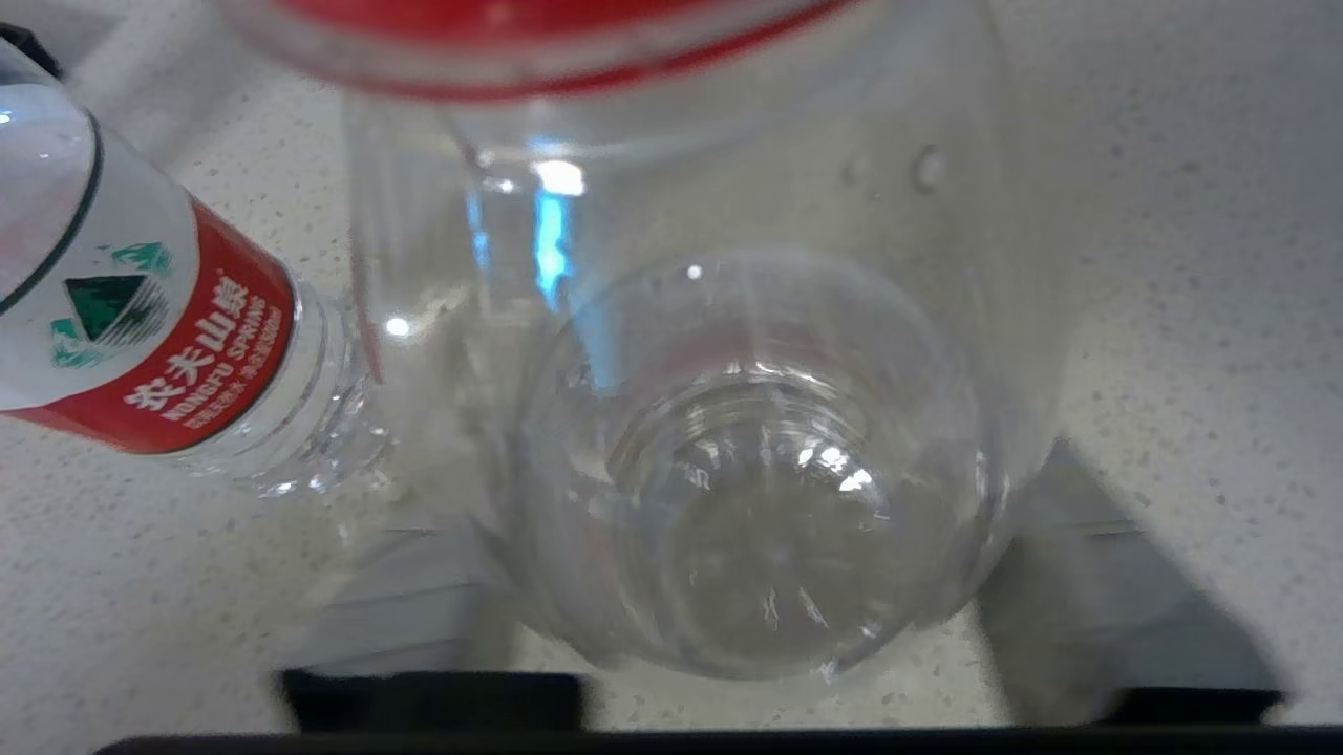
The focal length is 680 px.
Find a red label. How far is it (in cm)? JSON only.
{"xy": [161, 407], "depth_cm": 14.9}
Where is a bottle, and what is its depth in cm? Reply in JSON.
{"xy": [184, 358], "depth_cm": 14.5}
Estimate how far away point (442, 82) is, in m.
0.282
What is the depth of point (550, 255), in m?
0.215
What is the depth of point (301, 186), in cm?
27.4
